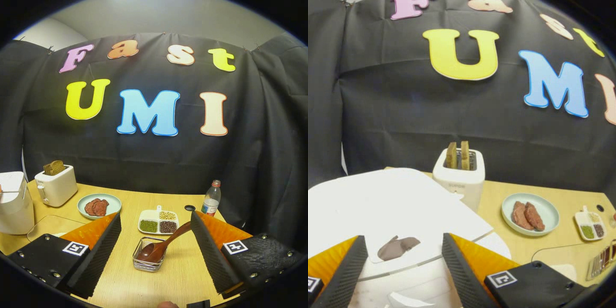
Determine whether point (x=495, y=216) or point (x=384, y=127) is closer to the camera. point (x=495, y=216)
what's the real distance point (x=311, y=78) to point (x=384, y=127)
(Unit: cm) 52.5cm
distance from camera to point (x=479, y=205)? (Unit: cm) 57.4cm
Would point (x=445, y=73) be more than 100cm from the camera in this shot? no
How far does point (x=323, y=55) lie from the point of view of this shot? (Unit: cm) 55.2cm
In this picture, how far from the camera is point (x=437, y=89)? (Unit: cm) 70.0cm
What's the distance from my viewpoint to point (x=311, y=78)? (Unit: cm) 52.0cm
